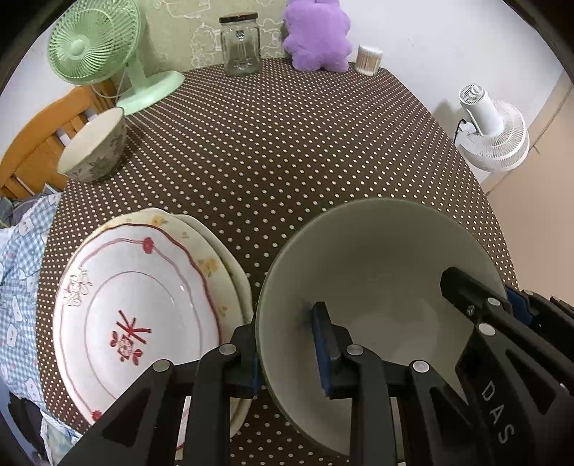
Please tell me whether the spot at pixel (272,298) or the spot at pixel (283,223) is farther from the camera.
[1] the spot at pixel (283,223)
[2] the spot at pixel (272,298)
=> 1
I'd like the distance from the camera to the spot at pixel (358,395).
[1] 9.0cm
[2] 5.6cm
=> 2
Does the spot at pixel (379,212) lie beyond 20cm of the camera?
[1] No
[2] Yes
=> 1
